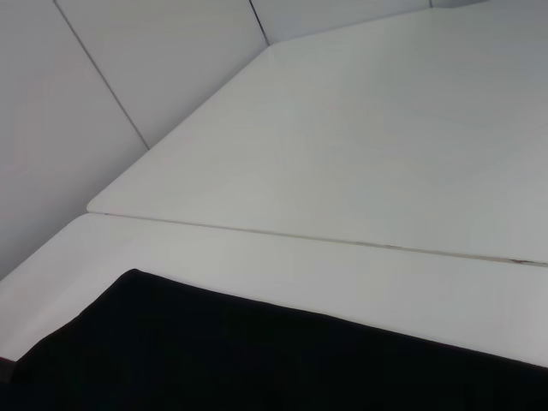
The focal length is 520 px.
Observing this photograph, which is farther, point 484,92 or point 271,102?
point 271,102

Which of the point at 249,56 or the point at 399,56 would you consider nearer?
the point at 399,56

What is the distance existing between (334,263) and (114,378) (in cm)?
22.8

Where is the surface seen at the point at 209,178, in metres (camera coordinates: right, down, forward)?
(-0.102, -0.042, 0.761)

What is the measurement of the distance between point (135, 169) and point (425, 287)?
0.639 meters

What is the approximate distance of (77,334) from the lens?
1.846 feet

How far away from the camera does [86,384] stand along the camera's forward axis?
1.606 feet

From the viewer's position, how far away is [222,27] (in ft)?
3.585

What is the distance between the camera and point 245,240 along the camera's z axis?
583 mm

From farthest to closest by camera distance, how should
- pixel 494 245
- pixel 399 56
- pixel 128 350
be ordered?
pixel 399 56 > pixel 128 350 > pixel 494 245

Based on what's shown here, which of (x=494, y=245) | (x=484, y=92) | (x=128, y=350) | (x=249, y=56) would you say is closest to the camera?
(x=494, y=245)

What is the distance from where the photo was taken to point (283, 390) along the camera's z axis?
0.382 metres

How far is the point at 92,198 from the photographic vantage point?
933 mm

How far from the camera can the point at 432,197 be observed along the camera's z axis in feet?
1.658

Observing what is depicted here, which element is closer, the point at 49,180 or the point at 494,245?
the point at 494,245

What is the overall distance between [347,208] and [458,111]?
0.628 feet

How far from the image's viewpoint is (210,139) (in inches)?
35.02

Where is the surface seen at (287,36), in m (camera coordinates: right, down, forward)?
(0.019, -0.377, 1.148)

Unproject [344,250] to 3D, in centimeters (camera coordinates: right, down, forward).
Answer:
(6.3, 4.1, 49.6)

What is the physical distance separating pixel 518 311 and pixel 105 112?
784mm

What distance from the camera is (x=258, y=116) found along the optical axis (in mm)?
875

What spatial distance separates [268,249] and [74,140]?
1.688 ft

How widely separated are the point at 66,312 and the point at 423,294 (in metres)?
0.426
